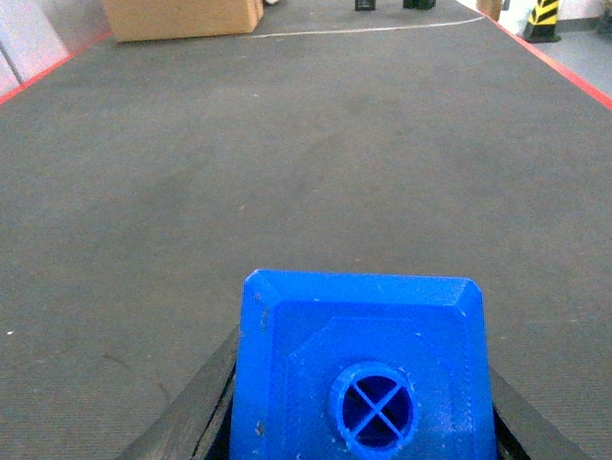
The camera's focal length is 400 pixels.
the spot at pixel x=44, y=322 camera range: 40.4 centimetres
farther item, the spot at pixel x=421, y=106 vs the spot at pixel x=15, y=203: the spot at pixel x=421, y=106
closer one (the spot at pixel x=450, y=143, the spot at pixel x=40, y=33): the spot at pixel x=450, y=143
